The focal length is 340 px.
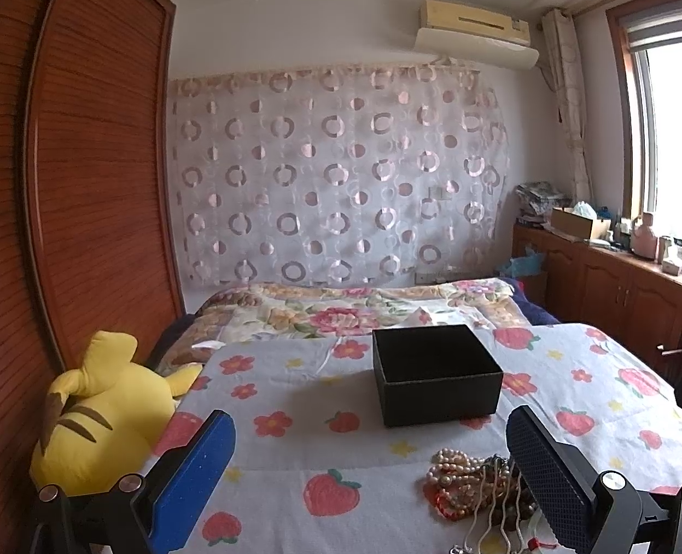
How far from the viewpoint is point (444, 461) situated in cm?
26.4

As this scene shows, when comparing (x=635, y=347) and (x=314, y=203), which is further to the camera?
(x=314, y=203)

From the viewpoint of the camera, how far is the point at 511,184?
2.150m

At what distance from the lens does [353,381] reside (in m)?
0.411

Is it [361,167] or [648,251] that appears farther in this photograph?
[361,167]

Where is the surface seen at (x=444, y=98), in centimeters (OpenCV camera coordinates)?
(66.0, -123.1, 197.2)

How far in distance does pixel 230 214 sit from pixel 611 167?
2.527m

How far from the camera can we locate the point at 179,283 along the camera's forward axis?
135.3cm

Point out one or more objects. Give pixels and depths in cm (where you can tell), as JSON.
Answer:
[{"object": "yellow plush toy", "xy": [104, 415], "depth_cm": 47.2}, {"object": "floral quilt", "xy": [361, 311], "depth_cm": 134.3}, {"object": "black box", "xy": [437, 374]}, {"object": "wooden slatted wardrobe", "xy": [44, 218]}]

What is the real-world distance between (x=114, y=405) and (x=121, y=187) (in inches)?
28.22

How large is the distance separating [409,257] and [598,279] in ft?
4.110

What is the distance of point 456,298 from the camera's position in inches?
55.39

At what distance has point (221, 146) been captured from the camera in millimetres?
2019

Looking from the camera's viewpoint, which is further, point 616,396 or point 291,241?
point 291,241

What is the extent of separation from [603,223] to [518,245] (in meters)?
0.730

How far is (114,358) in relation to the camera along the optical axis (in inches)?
21.20

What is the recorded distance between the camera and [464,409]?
12.38 inches

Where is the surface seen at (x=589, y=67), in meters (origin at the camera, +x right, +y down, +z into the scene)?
(1.633, -1.538, 1.505)
